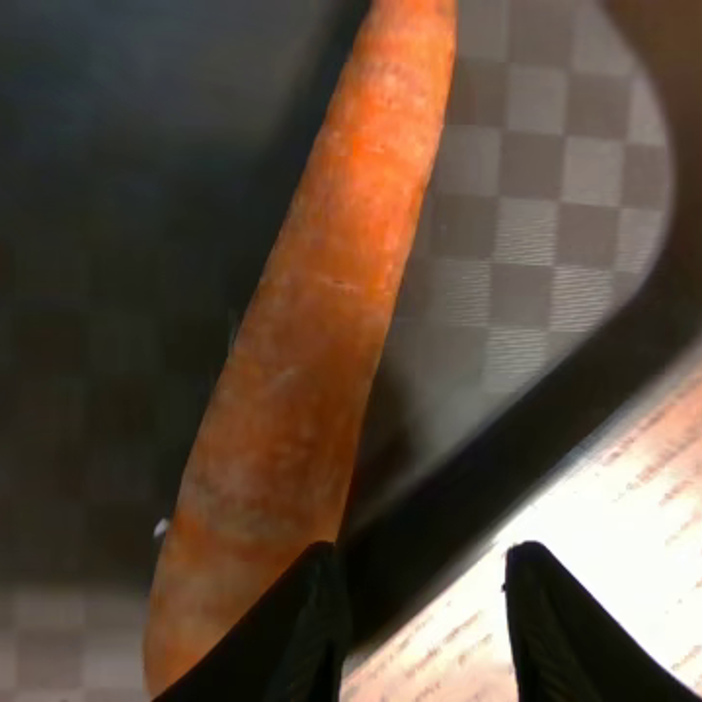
> Is the gripper more to the left than the carrot @ <320, 332> is? Answer in JSON.
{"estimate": false}
> Does pointing the jaws straight at the carrot @ <320, 332> require an upward or a downward shift in the gripper camera image? Answer in JSON.
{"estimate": "up"}
> What's the approach-axis offset to the carrot @ <320, 332> from the fingertips (mm)? Answer in JSON.
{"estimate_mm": 18}
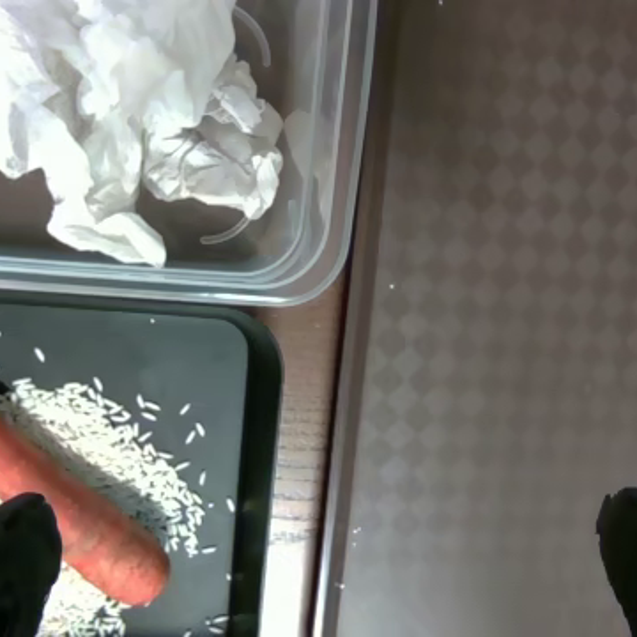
> Is the gripper more to the left than the brown serving tray @ <604, 266> is? Answer in JSON.
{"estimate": true}
> What's the approach-axis offset to the black tray @ <241, 390> from the fingertips (mm)? Answer in JSON.
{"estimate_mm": 144}
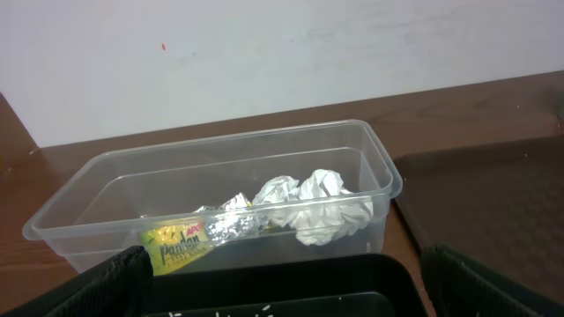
> Is the gripper more to the left than the tub @ <211, 172> is? Answer in JSON.
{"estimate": false}
> What's the approach-axis offset to the tub @ <211, 172> from the fingertips (mm)? Answer in JSON.
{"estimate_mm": 234}
